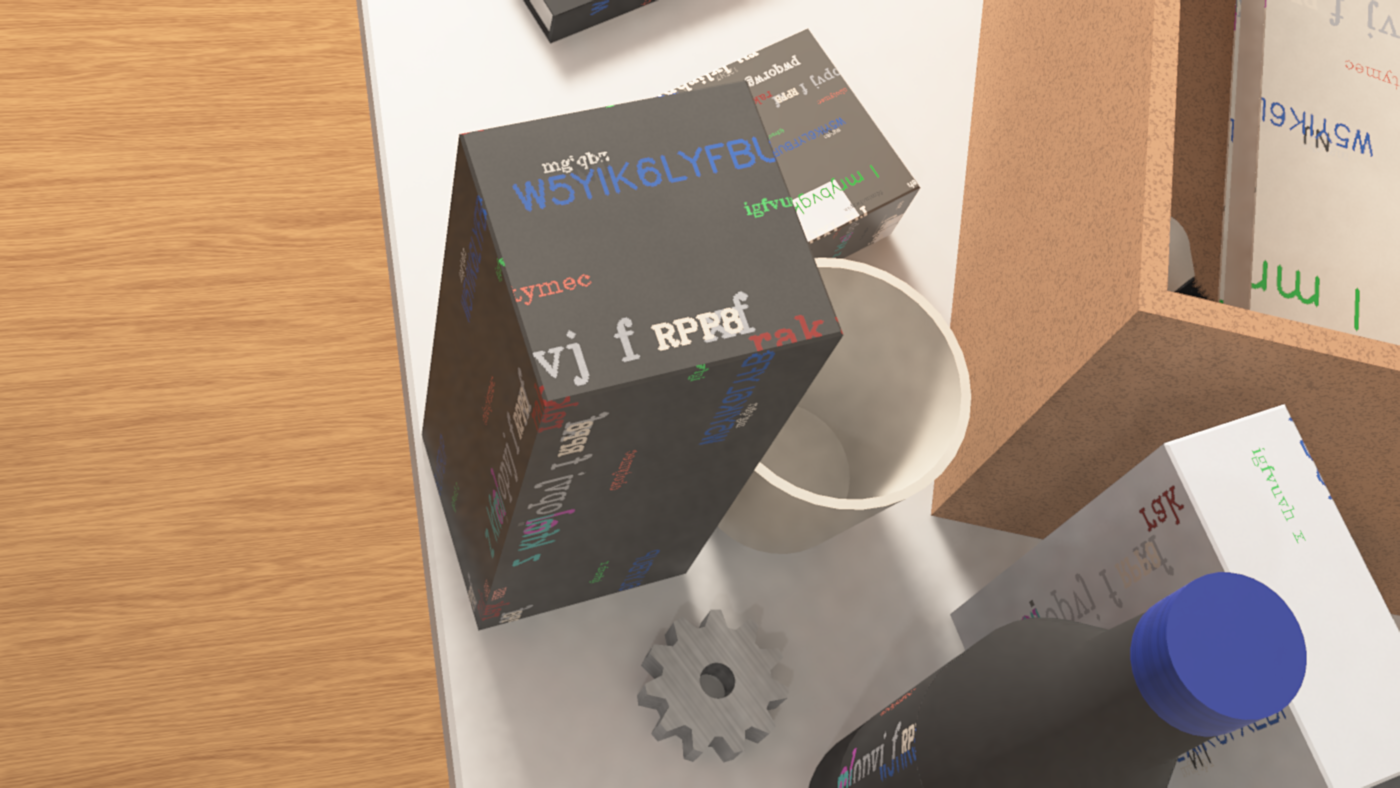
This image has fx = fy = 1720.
1. What's the camera's distance to the spot at pixel <1358, 51>? Answer in a sentence.
I'd estimate 59.2 cm.
2. how far away is the bottle at <1085, 697> from the cup at <860, 418>
Tell me briefly.
~21.3 cm
3. Hey, which is nearer the camera, the spot at pixel <1237, 290> or the bottle at <1085, 697>? Answer in a sentence.
Pretty sure it's the bottle at <1085, 697>.
4. Range to the cup at <860, 418>? Tell me briefly.
Close to 57.7 cm.
5. Camera distance of the box at <613, 343>? Tell me briefly.
Depth: 37.8 cm.
6. Find the depth of the gear at <703, 710>. Tell me briefly.
Roughly 53.5 cm.
7. What's the z-distance of the spot at pixel <844, 90> from the camera? Tell me briefly.
60.8 cm from the camera.
